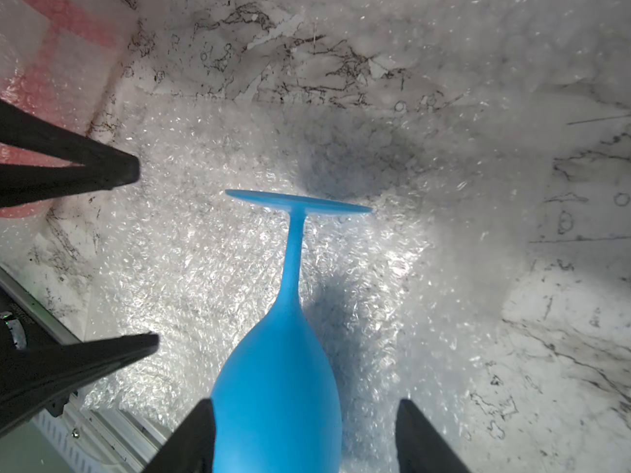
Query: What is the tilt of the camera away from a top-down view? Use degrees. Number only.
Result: 24
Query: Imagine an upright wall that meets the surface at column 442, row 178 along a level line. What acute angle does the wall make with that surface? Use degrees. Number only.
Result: 90
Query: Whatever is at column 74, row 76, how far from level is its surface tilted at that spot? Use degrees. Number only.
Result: 82
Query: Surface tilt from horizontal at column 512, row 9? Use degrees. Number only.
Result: 1
